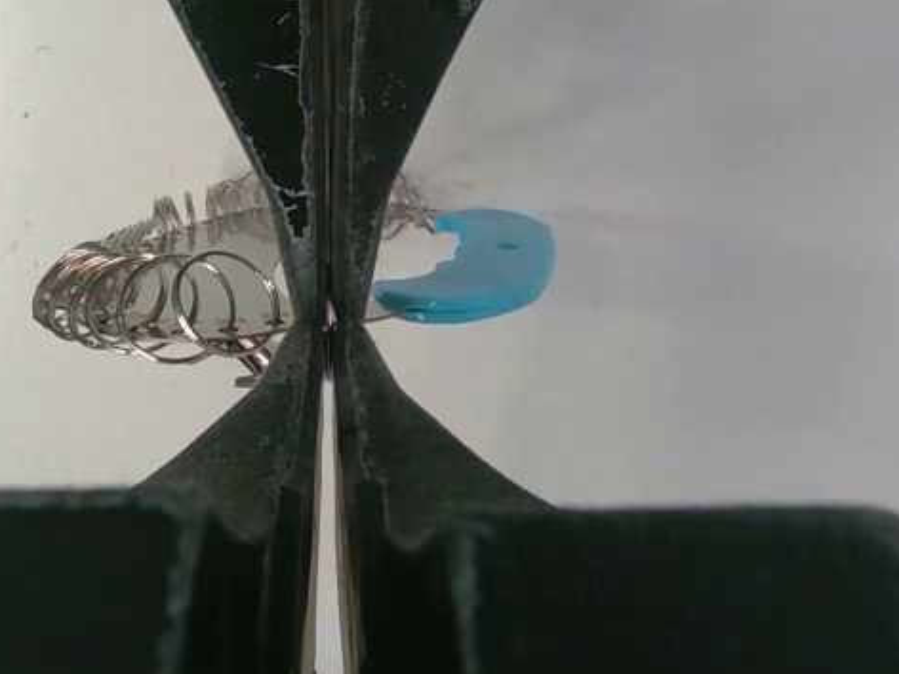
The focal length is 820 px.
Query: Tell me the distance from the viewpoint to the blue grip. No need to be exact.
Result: 8 inches
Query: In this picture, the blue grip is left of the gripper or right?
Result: Right
